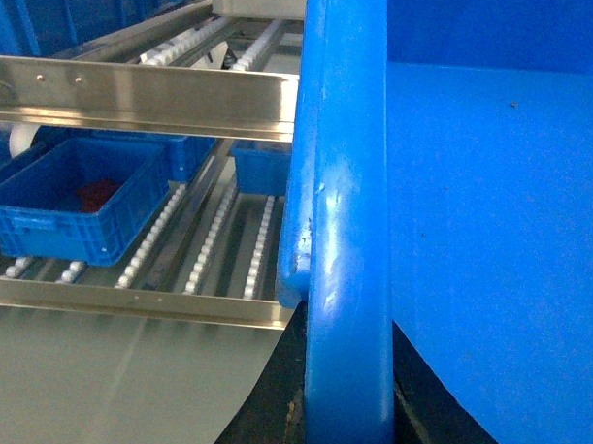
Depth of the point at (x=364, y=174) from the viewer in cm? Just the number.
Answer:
7.9
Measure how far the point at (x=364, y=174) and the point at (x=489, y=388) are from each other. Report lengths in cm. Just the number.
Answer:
18.5
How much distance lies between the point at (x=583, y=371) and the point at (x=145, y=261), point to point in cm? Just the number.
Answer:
101.1
